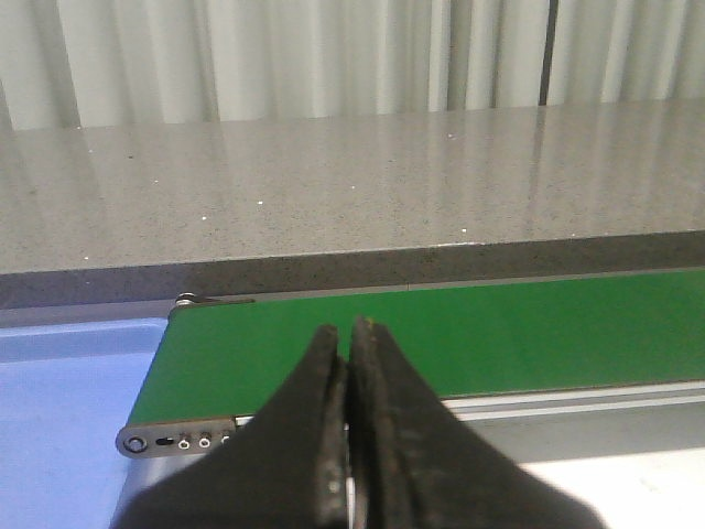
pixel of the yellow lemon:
Not found.
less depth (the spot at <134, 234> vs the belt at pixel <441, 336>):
The belt at pixel <441, 336>.
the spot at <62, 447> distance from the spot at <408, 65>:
37.2 inches.
